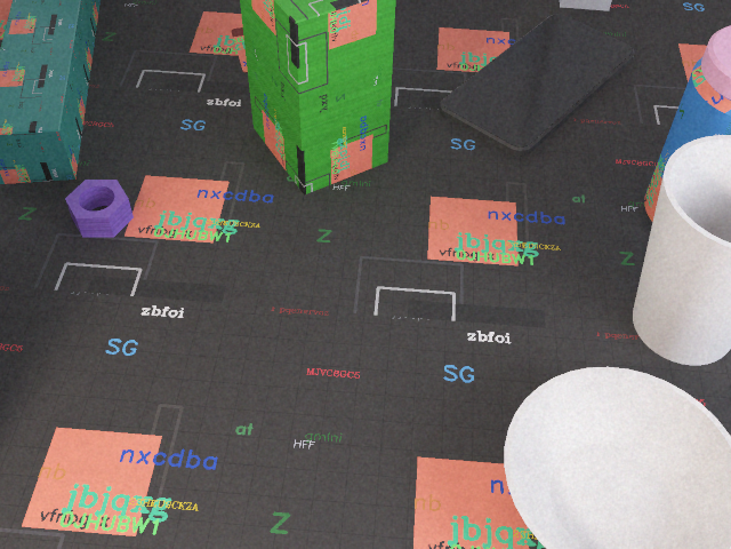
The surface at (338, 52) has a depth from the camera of 47.2 cm.
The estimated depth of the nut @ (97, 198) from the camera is 52.6 cm.
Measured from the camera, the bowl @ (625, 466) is 42.1 cm away.
